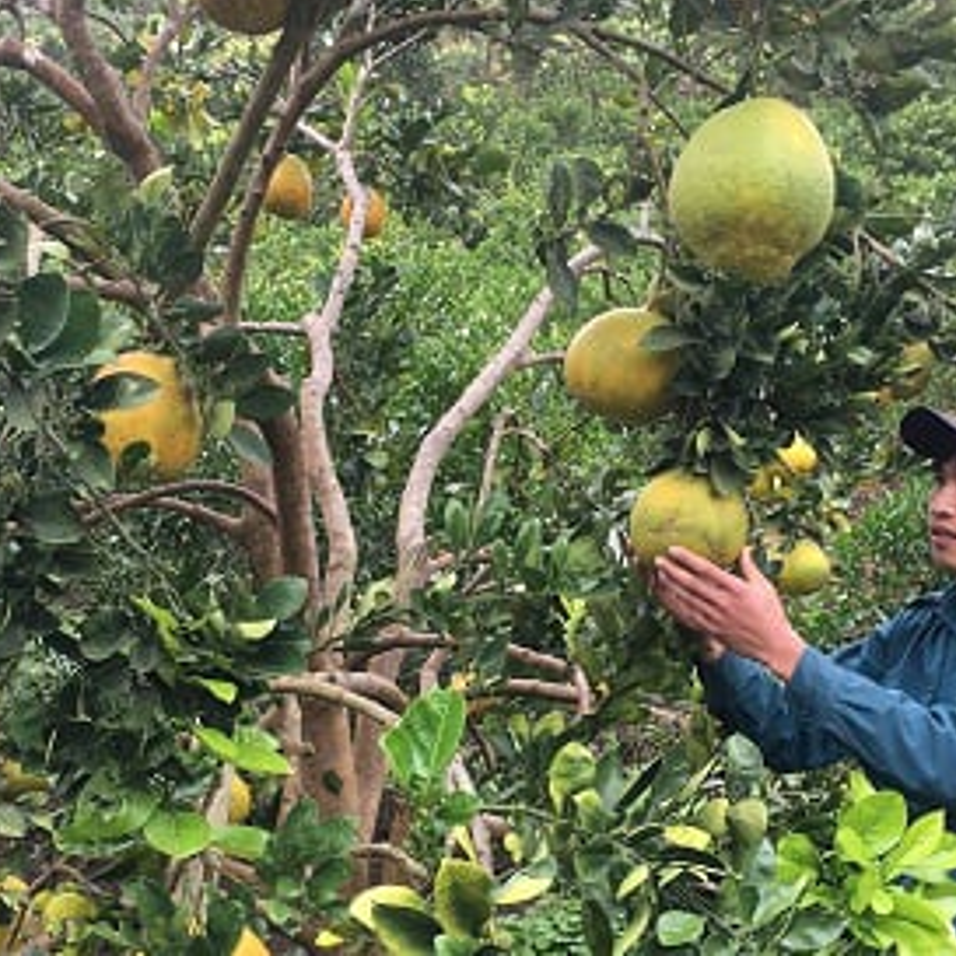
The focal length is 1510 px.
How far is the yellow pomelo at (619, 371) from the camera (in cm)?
150.1
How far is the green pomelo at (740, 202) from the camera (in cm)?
133.1
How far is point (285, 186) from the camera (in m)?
2.560
